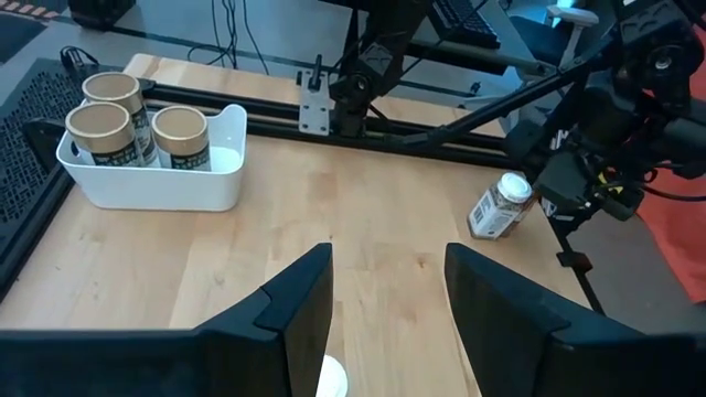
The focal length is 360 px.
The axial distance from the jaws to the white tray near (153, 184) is 30.1 centimeters.
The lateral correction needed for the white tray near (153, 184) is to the left.
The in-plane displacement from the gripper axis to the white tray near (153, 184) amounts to 24.8 centimeters to the left and 6.8 centimeters down.
